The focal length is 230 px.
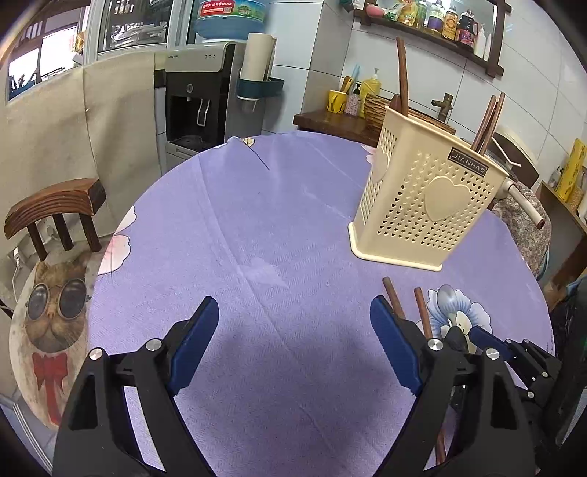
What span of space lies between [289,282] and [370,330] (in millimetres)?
86

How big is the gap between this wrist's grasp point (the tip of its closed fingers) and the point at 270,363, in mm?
63

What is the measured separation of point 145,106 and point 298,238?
0.856 meters

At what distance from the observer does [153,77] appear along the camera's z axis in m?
0.577

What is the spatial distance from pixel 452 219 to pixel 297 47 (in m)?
0.826

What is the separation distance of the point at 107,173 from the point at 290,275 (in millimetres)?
857

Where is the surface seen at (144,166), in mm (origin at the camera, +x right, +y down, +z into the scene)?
(-631, -299, 771)

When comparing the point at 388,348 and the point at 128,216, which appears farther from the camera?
the point at 128,216

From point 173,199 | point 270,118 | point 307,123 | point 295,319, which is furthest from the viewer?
point 270,118

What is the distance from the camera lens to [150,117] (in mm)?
677

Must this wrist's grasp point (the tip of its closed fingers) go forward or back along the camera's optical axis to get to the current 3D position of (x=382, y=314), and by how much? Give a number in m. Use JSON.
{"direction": "back", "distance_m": 0.034}

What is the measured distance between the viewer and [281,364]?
0.148 m

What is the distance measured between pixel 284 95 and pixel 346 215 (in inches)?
28.21

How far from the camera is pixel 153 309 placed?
0.157m

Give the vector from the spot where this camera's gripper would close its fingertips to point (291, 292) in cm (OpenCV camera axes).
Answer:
(-0.1, 1.5, 6.7)

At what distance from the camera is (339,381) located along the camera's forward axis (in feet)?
0.470

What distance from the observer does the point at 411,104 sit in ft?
2.844

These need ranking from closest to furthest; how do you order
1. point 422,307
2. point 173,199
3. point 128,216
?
1. point 422,307
2. point 128,216
3. point 173,199

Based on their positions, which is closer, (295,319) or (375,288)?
(295,319)

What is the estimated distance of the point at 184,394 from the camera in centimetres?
11.5

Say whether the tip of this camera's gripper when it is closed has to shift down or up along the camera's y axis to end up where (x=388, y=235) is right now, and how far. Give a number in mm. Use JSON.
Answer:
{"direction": "up", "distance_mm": 37}

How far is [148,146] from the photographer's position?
0.745 meters

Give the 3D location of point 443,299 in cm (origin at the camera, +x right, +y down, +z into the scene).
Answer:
(17.5, 7.2, 21.4)

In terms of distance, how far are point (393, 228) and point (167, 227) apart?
245 millimetres

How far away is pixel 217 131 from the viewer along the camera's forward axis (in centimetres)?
67.6

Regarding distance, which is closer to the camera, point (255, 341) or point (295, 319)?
point (255, 341)

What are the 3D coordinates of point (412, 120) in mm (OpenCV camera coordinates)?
(92, -90, 140)
